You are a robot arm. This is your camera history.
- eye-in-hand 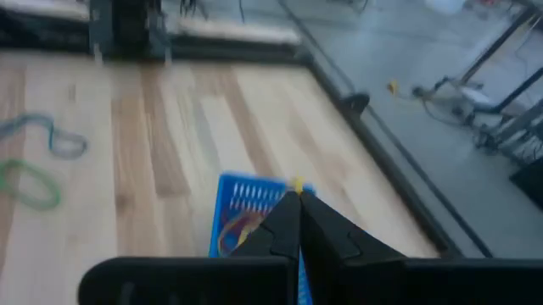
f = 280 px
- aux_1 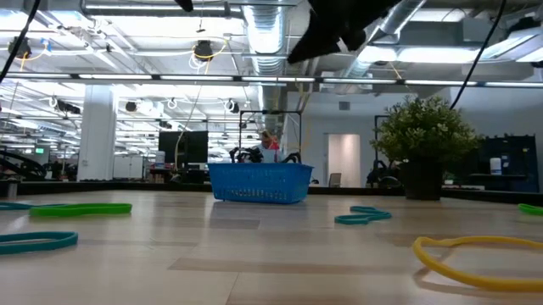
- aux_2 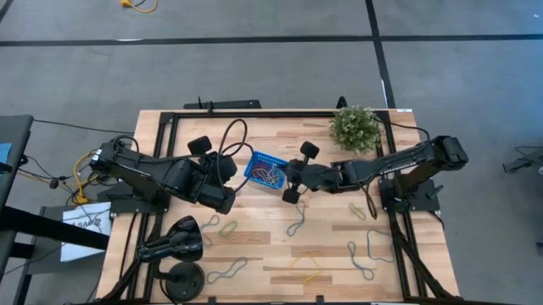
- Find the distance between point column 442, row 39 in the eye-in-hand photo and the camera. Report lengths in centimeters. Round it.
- That's 406 cm.
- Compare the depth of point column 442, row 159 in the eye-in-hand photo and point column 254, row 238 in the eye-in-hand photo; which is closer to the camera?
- The closer one is point column 254, row 238 in the eye-in-hand photo.
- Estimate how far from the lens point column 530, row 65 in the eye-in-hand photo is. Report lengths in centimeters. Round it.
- The camera is 271 cm from point column 530, row 65 in the eye-in-hand photo.
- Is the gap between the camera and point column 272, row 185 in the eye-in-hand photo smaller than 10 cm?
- Nope.
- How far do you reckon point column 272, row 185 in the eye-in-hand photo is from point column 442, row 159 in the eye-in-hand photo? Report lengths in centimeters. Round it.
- Looks like 227 cm.
